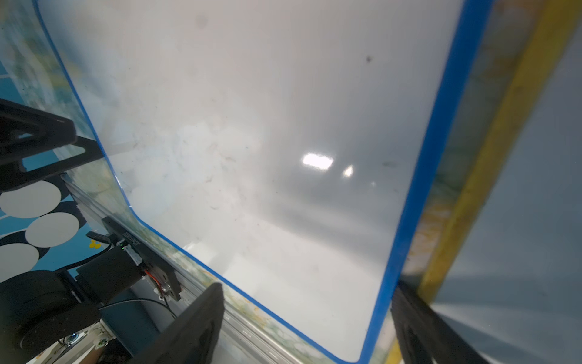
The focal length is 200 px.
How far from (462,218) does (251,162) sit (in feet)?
0.289

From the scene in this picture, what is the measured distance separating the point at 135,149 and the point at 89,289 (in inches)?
10.13

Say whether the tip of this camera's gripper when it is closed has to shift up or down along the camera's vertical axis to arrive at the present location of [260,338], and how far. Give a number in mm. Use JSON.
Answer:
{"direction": "down", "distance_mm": 95}

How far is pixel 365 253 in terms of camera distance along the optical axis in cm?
9.6

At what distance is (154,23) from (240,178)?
80 millimetres

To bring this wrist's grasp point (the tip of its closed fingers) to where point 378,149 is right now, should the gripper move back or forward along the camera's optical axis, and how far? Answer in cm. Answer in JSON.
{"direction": "back", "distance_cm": 2.4}

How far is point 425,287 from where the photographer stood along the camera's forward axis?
0.285 ft

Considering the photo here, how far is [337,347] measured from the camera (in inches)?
5.46

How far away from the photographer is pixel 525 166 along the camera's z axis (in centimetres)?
5.5

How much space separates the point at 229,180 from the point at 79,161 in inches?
8.22

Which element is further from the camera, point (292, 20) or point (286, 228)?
point (286, 228)

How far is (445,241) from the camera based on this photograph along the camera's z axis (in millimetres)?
75

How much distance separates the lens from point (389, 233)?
0.085 meters

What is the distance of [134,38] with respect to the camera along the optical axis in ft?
0.359

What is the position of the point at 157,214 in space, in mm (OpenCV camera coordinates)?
(-137, 32, 197)

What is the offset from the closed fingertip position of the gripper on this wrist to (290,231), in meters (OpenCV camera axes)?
(-0.005, -0.024, 0.016)

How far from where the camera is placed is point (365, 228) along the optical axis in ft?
0.294

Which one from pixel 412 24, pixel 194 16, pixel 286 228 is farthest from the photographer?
pixel 286 228

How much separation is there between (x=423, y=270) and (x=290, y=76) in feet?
0.293

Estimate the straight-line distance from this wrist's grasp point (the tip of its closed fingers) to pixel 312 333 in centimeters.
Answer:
7.2

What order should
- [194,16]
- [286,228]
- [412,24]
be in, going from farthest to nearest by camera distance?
1. [286,228]
2. [194,16]
3. [412,24]

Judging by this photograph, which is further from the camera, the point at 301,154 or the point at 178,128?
the point at 178,128

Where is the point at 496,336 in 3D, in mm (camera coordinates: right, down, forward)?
(78, 58, 80)

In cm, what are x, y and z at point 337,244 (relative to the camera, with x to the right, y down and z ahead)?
(2.0, 3.0, 10.1)

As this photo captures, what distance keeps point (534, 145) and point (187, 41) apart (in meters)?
0.128

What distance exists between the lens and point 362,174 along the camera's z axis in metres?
0.079

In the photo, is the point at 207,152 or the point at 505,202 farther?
the point at 207,152
